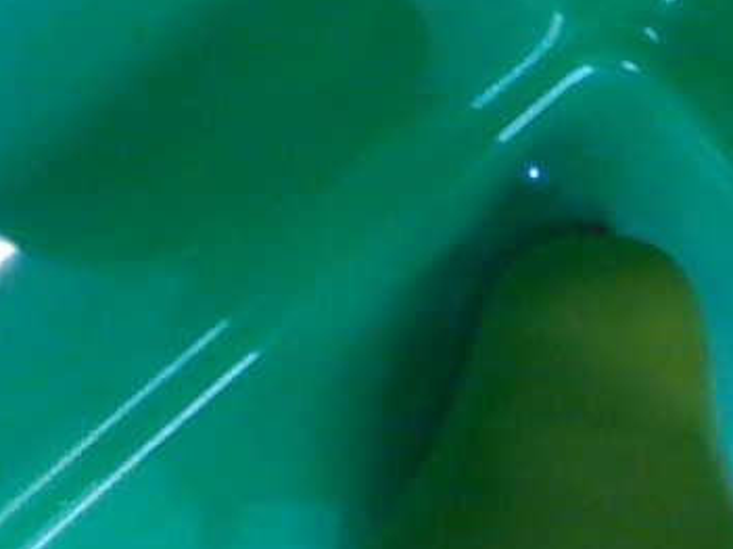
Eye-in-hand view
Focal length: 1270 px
Query: camera to the point at x=166, y=247 distance pls
Result: 0.196 m
Query: Which is nearest the camera out of the point at x=665, y=211 and the point at x=633, y=422?
Result: the point at x=633, y=422
Query: Does the point at x=140, y=489 lie beyond 0.15 m of the camera?
Result: yes
Query: please estimate depth for the point at x=7, y=412
Result: 0.198 m
Query: Tell me how far into the scene the point at x=26, y=172 sits, measured from the camera.
Result: 0.196 m
